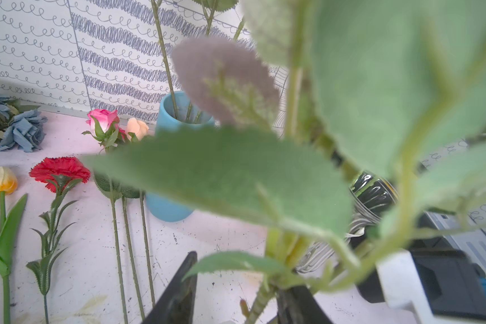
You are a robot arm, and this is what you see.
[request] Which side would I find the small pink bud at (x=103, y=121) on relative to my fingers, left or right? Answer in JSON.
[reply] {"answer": "left"}
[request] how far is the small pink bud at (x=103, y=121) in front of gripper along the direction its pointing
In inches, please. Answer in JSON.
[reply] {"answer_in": 10.8}
